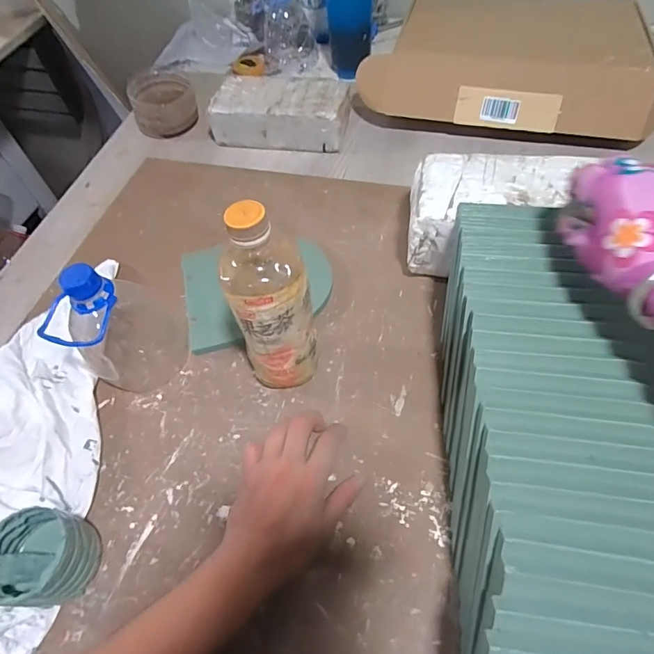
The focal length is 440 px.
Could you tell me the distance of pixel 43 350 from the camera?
1.560ft

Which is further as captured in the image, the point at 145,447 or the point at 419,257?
the point at 419,257

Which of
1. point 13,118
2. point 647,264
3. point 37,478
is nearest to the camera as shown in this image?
point 647,264

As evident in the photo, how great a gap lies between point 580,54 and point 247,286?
0.597 m

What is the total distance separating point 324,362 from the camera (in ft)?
1.525

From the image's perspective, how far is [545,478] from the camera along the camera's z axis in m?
0.281

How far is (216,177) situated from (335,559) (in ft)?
1.727

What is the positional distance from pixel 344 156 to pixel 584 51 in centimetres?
35.3

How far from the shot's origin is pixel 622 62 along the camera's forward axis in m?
0.579

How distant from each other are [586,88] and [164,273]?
62.0 cm

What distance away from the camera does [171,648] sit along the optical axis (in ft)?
0.901

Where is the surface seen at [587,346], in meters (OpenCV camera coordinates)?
(0.198, 0.015, 0.331)

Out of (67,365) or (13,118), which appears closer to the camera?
(67,365)

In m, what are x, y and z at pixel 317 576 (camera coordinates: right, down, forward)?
(-0.008, 0.202, 0.352)

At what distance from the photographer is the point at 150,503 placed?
39.8 centimetres

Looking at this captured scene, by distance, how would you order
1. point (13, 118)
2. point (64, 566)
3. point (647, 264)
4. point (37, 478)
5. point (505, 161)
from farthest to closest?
1. point (13, 118)
2. point (505, 161)
3. point (37, 478)
4. point (64, 566)
5. point (647, 264)

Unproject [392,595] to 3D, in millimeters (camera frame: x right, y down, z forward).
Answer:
(52, 213, 346)

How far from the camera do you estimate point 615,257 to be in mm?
292

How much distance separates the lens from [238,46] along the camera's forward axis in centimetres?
87.7

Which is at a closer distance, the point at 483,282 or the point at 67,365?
the point at 483,282

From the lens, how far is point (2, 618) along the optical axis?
1.115 feet

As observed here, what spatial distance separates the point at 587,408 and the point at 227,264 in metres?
0.279

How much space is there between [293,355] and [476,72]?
51.5 cm
